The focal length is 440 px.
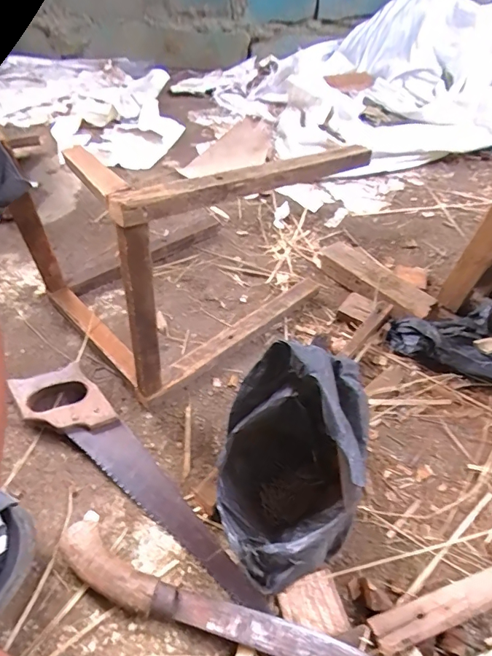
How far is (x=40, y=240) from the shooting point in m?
0.661

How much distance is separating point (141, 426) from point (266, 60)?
126.2cm

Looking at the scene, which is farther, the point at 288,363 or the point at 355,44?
the point at 355,44

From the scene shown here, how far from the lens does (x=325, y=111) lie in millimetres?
1095

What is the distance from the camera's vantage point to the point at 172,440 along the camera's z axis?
22.43 inches

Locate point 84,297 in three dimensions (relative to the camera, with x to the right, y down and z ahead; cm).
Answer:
(-27.3, -5.2, 74.4)

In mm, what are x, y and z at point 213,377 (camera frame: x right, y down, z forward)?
(-48, 71, 639)

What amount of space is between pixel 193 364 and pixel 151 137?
0.746 metres

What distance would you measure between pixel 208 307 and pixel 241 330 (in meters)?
0.098

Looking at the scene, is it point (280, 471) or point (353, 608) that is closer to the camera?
point (353, 608)

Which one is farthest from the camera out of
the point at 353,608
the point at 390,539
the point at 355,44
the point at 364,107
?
the point at 355,44

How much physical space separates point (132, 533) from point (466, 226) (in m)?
0.864

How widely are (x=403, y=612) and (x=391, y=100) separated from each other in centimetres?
122.5

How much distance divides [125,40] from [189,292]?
1.100 m

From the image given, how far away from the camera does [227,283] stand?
2.620 feet

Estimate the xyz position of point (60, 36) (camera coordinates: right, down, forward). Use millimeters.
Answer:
(-608, -958, 1451)

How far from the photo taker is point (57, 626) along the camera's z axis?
434mm

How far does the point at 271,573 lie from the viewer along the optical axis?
0.395 meters

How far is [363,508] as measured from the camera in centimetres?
52.1

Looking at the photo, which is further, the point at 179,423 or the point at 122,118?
the point at 122,118

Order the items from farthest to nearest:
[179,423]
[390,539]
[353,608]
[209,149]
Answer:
[209,149] > [179,423] > [390,539] > [353,608]

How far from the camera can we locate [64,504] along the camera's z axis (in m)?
0.514

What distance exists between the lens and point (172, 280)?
79.8 centimetres
